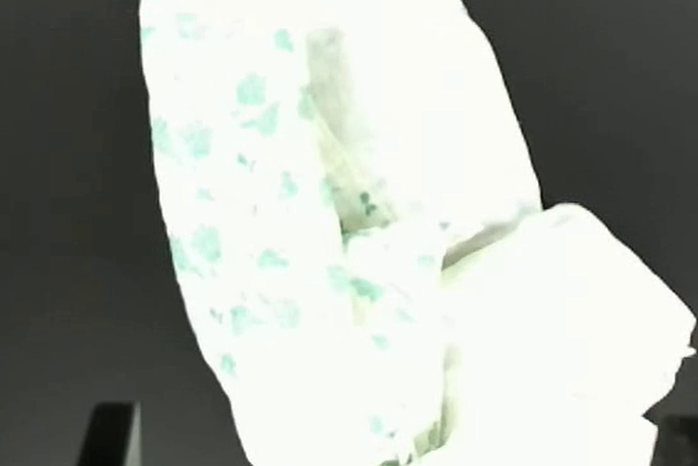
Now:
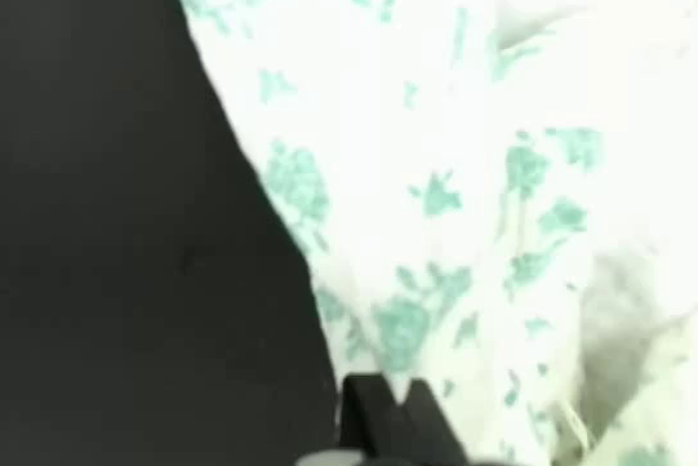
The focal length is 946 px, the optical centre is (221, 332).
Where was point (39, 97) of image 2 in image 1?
[101, 240]
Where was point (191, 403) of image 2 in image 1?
[189, 425]
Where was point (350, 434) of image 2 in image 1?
on the gripper
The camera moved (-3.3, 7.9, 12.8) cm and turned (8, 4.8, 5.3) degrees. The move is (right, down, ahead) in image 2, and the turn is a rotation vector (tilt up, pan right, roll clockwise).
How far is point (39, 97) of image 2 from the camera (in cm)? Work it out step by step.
Same point in image 1: (101, 240)
Lens distortion: small
Corrected for the turn = (101, 240) rotated by (-8, -4.8, -5.3) degrees = (18, 387)
Disparity in y = 387 - 97 = 290 px
Pixels from centre = 387 - 332 = 55 px
Depth = (focal length × move down - pixels from centre × move ahead) / disparity = (946 × 7.9 - 55 × 12.8) / 290 = (7473.4 - 704) / 290 = 6769.4 / 290 = 23.3 cm
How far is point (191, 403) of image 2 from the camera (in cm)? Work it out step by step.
Same point in image 1: (189, 425)
Lens distortion: small
Corrected for the turn = (189, 425) rotated by (-8, -4.8, -5.3) degrees = (123, 568)
Disparity in y = 568 - 403 = 165 px
Pixels from centre = 568 - 332 = 236 px
Depth = (focal length × move down - pixels from centre × move ahead) / disparity = (946 × 7.9 - 236 × 12.8) / 165 = (7473.4 - 3020.8) / 165 = 4452.6 / 165 = 27.0 cm
